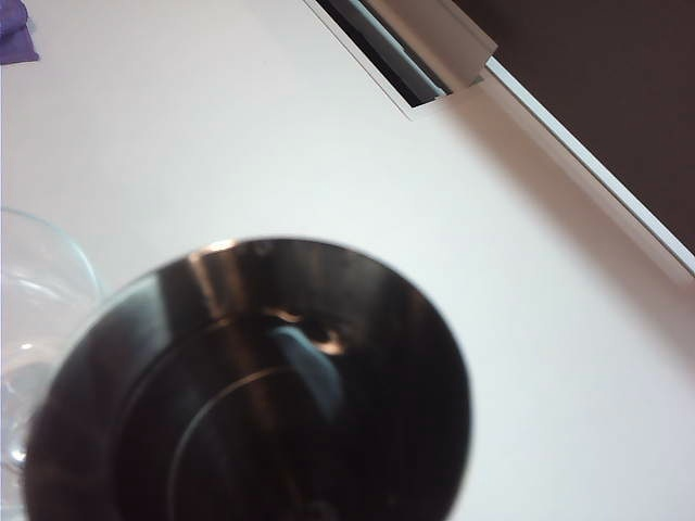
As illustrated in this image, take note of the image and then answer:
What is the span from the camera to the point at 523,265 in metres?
0.443

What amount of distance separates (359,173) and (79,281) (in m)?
0.238

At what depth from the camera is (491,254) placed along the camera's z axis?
1.440 feet

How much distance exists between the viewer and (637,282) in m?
0.474

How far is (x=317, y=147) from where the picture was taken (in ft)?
1.460

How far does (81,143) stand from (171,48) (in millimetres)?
137

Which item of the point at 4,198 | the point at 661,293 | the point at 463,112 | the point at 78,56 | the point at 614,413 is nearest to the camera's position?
the point at 4,198

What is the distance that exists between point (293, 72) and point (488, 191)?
0.224 metres

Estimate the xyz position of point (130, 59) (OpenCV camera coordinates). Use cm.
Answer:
(-19.5, -17.5, 43.5)

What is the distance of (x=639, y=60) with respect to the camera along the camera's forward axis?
43.4 cm

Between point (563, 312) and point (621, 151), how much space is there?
18.1cm

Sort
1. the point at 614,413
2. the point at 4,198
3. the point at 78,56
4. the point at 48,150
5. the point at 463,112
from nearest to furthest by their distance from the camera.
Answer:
the point at 4,198 → the point at 48,150 → the point at 614,413 → the point at 78,56 → the point at 463,112

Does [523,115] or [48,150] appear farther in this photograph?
[523,115]

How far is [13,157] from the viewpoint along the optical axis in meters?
0.355

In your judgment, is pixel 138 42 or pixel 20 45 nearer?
pixel 20 45

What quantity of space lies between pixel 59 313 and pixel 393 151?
30.6cm

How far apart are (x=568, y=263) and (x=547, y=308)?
6.2 cm

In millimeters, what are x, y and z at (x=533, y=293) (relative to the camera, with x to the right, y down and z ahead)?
(156, 30, 430)

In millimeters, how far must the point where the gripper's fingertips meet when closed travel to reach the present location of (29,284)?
293

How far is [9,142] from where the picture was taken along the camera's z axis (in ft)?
1.180

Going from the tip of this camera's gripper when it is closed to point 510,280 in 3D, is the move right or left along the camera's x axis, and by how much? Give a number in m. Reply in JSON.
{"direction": "right", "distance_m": 0.145}

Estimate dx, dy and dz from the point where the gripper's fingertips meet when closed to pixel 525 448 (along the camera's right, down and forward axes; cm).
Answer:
(13.1, 9.8, 25.8)

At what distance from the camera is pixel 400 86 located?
0.523 metres

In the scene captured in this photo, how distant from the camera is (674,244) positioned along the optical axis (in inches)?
20.37

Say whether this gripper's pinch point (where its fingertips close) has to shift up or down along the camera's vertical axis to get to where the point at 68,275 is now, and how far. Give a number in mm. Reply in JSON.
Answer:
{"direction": "up", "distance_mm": 27}

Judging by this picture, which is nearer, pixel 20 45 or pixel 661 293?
pixel 20 45

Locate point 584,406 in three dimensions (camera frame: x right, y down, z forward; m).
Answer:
(0.180, 0.115, 0.386)
